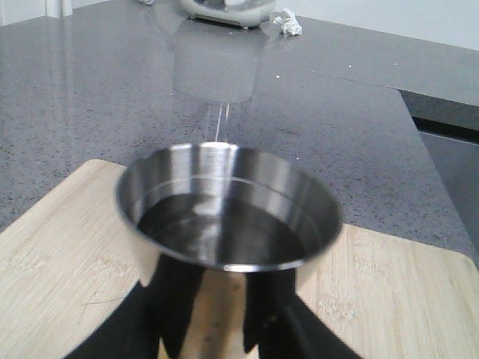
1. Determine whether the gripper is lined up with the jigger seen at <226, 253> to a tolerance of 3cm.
yes
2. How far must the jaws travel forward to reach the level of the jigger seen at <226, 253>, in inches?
The jigger seen at <226, 253>: 0.2in.
